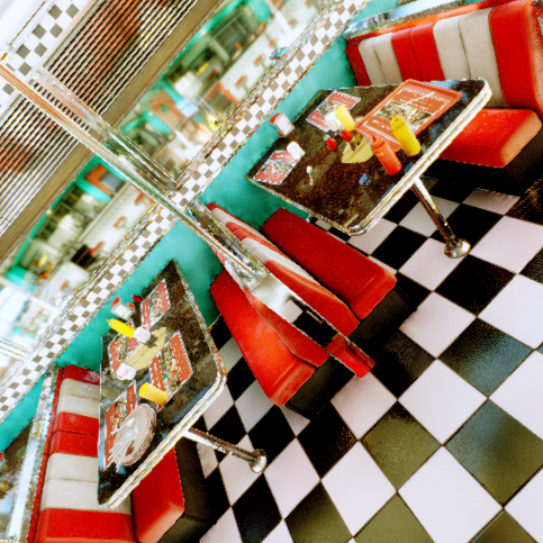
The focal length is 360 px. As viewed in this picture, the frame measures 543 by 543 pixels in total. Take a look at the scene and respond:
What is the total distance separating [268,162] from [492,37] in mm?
1664

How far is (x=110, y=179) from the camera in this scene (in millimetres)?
2859

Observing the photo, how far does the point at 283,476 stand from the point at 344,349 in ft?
3.10

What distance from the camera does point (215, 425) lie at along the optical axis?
3.03 m

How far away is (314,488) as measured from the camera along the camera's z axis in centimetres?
218

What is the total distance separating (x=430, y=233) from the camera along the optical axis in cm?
269

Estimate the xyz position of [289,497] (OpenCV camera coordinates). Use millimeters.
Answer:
(106, 1399, 2253)

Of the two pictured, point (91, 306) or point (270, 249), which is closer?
point (270, 249)

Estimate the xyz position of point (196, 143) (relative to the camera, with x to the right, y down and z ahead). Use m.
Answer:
(-0.64, -1.09, 3.01)

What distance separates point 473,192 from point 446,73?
83 centimetres

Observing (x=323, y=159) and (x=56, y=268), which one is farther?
(x=56, y=268)

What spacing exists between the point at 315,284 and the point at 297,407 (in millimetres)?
847

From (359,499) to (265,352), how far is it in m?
0.97

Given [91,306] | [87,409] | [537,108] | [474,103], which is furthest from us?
[91,306]

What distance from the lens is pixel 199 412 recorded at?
189 cm

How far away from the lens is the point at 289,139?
3.02 m

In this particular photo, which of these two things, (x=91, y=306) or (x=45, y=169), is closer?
(x=45, y=169)

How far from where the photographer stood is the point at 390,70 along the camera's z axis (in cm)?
284

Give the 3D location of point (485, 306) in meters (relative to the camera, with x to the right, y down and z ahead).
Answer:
(1.23, 0.20, 2.14)

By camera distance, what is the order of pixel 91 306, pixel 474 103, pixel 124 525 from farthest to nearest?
pixel 91 306
pixel 124 525
pixel 474 103

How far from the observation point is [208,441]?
7.37ft

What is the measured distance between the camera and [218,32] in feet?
9.03

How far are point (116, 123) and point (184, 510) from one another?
109 inches
